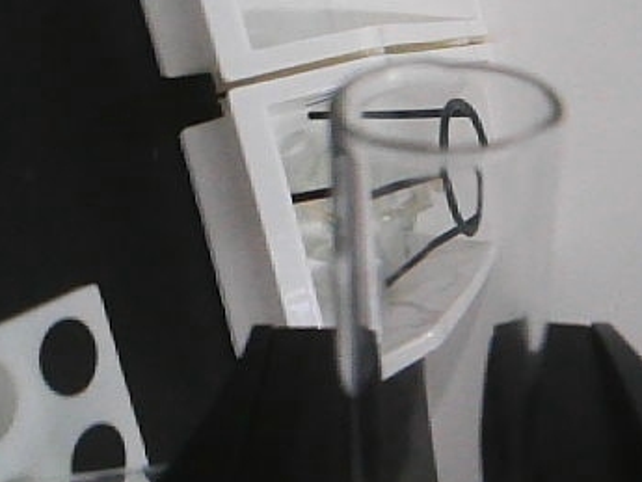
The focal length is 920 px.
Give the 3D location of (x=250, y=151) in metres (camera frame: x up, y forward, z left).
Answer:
(0.042, 0.435, 0.033)

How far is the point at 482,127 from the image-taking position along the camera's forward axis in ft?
1.96

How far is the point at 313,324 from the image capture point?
1.471 ft

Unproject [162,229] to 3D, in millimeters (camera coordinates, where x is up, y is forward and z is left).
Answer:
(6, 462, 76)

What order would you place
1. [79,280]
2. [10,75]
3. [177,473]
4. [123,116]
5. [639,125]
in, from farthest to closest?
[639,125] → [123,116] → [79,280] → [10,75] → [177,473]

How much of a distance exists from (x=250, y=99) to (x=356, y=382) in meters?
0.35

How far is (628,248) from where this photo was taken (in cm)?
61.5

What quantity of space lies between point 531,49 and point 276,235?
0.27m

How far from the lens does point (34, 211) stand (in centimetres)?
39.3

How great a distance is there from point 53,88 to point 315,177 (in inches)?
6.12

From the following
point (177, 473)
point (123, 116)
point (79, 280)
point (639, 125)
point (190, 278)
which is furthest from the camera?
point (639, 125)

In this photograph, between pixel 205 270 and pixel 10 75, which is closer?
pixel 10 75

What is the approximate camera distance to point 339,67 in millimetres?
478

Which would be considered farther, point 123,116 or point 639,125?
point 639,125

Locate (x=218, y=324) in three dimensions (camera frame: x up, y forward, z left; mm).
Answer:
(-43, 500, 53)

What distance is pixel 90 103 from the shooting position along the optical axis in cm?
42.6

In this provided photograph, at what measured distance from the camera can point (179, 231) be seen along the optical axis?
47.2 cm

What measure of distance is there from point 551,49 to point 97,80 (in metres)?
0.31

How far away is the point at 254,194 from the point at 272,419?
1.148ft

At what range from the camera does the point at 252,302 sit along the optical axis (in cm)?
48.5

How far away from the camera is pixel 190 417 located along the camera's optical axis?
478 mm

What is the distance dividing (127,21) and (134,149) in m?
0.06

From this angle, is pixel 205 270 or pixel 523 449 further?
pixel 205 270
